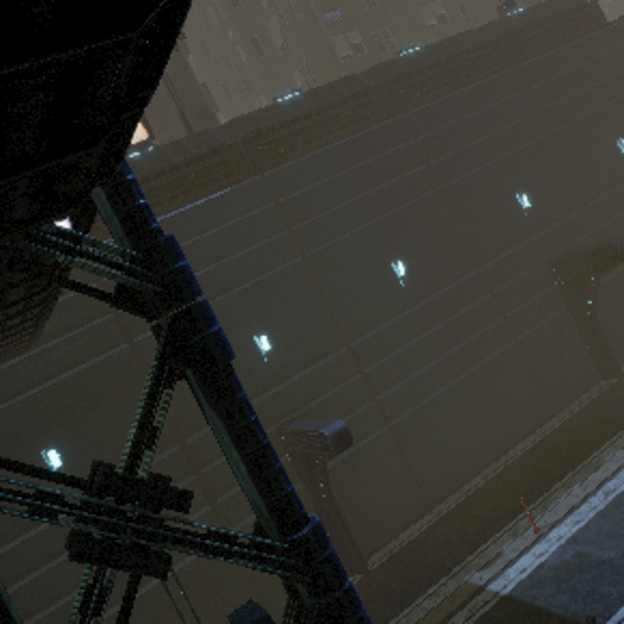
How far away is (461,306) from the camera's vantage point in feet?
77.6

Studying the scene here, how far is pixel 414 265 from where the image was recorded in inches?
917

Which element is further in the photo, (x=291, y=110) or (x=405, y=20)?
(x=405, y=20)

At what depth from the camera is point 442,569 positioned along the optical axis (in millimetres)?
18479

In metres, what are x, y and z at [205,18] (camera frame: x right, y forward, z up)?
(-6.23, 39.83, 17.28)

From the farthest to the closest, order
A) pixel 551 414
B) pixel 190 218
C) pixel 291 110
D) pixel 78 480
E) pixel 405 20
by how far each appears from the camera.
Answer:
pixel 405 20, pixel 551 414, pixel 291 110, pixel 190 218, pixel 78 480

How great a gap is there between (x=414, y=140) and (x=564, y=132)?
6.97m

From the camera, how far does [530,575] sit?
16.3m

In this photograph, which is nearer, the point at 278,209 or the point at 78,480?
the point at 78,480

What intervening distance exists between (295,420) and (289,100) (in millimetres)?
10784

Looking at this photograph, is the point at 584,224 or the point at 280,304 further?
the point at 584,224

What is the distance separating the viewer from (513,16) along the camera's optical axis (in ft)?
90.8

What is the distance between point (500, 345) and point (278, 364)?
8.21m

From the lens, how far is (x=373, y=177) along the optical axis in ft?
75.0

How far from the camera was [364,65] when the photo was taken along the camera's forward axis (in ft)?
115

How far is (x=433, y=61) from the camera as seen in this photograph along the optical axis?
25184 millimetres

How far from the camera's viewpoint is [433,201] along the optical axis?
23.7m

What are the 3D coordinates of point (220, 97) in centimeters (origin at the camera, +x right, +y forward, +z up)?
(-577, 4311, 1362)

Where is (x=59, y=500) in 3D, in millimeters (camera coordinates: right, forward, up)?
(-2077, 5670, -1533)

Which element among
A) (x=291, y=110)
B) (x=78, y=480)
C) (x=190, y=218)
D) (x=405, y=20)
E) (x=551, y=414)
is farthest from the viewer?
(x=405, y=20)

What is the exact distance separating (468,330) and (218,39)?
25.5 m

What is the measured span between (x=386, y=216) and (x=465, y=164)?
400 cm

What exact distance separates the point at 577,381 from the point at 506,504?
7.39 metres
